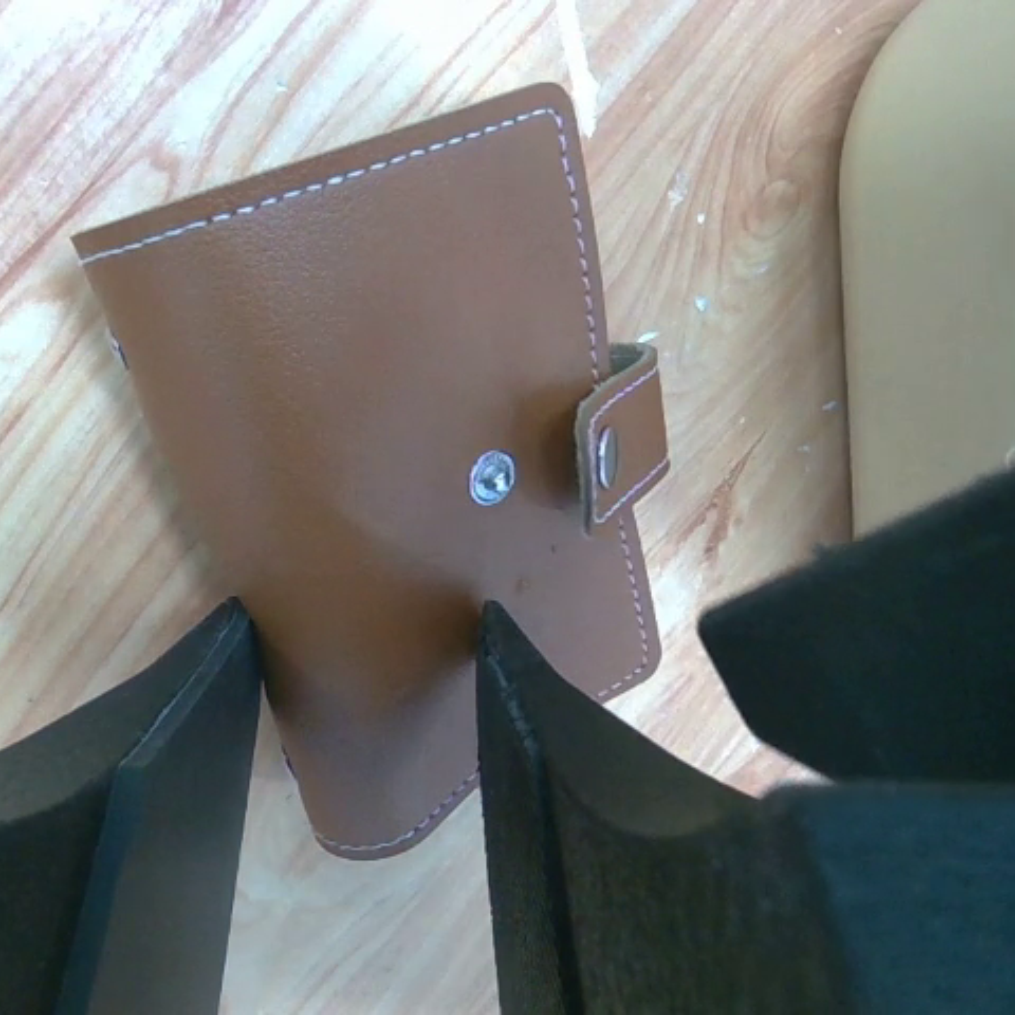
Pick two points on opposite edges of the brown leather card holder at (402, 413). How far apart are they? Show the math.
True size ≈ 7.6 cm
Edges: (212, 551), (660, 397)
Size in pixels = sqrt((660 - 212)^2 + (551 - 397)^2) = 474 px
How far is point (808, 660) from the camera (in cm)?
7.1
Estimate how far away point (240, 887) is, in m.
0.168
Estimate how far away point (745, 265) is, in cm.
18.3
